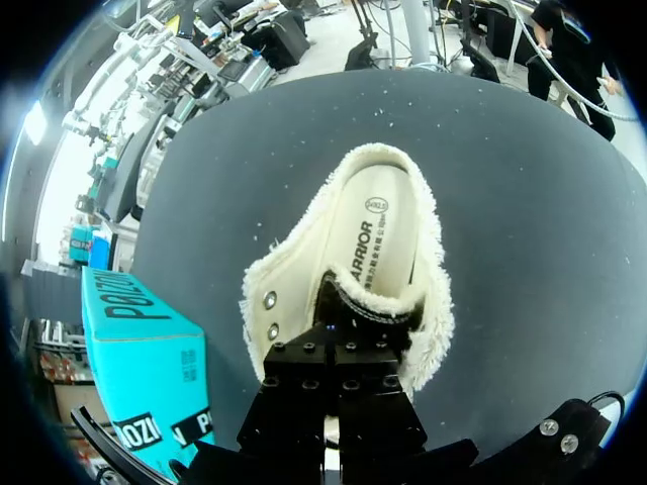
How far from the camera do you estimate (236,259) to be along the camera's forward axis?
22.6cm

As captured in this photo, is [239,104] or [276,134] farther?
[239,104]

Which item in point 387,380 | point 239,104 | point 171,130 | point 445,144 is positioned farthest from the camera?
point 171,130

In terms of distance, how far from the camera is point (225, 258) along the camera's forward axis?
23.3cm

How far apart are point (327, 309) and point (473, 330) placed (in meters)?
0.120

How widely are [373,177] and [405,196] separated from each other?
0.028 metres

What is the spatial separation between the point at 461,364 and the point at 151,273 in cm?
49.9

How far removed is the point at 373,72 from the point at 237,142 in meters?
0.224

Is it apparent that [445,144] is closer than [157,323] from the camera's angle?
Yes

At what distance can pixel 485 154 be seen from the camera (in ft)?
0.488

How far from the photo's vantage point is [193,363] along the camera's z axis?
199mm

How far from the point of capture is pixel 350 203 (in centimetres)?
15.0

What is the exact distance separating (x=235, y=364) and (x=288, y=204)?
19.1 cm

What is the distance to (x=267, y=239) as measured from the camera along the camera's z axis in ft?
0.701

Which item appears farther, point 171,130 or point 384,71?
point 171,130

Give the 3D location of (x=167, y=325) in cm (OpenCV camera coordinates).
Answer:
(-20.2, 9.6, 19.6)

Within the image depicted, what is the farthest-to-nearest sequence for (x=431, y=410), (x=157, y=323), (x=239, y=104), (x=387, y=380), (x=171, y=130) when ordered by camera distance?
(x=171, y=130), (x=239, y=104), (x=157, y=323), (x=431, y=410), (x=387, y=380)

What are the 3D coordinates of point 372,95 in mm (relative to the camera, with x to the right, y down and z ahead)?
(51, -183, 205)

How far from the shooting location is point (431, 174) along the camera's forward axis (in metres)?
0.166

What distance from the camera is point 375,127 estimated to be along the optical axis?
19.4 centimetres

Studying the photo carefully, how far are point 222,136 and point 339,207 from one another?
291 millimetres

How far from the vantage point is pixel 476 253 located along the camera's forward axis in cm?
14.2

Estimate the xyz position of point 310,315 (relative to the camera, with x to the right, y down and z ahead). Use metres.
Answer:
(-0.012, 0.042, 0.127)
